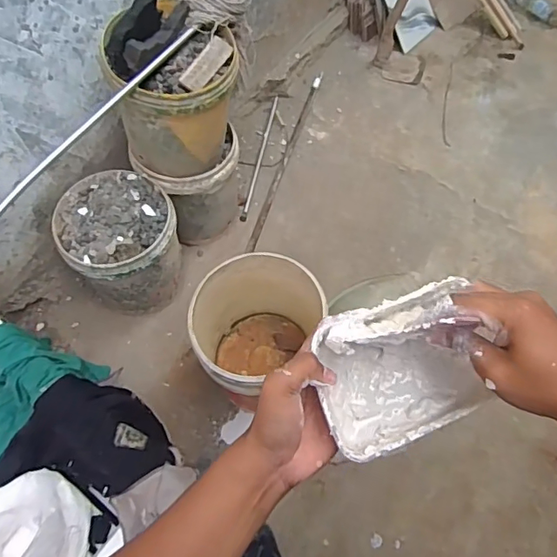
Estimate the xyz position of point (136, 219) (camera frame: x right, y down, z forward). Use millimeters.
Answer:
(-388, -167, 1396)

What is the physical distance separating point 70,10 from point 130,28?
289 mm

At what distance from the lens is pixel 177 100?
1143 millimetres

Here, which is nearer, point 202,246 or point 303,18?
point 202,246

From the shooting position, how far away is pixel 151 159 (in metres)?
1.41

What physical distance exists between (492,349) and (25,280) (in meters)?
1.57

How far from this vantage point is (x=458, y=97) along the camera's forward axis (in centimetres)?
214.8

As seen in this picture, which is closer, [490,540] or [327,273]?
[490,540]

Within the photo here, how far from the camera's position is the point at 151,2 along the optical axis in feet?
3.47

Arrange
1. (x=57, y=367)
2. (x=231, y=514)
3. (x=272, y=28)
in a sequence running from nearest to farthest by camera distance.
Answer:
(x=231, y=514) < (x=57, y=367) < (x=272, y=28)

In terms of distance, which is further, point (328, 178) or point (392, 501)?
point (328, 178)

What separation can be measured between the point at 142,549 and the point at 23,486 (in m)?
0.76

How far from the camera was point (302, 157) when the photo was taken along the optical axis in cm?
202.3

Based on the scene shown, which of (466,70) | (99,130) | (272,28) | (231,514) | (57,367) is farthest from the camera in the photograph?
(466,70)

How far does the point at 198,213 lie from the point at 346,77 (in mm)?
1092

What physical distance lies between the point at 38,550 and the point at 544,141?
2140 mm

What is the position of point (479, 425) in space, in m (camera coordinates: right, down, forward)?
(0.583, 0.418, 1.488)

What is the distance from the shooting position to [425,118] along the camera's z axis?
2087 mm

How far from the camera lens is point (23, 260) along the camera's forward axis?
157.1cm

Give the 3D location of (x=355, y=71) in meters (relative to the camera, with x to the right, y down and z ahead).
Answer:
(0.357, -0.960, 2.266)

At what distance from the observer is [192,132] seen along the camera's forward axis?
51.31 inches

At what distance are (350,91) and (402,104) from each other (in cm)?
23.7

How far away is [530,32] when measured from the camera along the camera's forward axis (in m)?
2.38
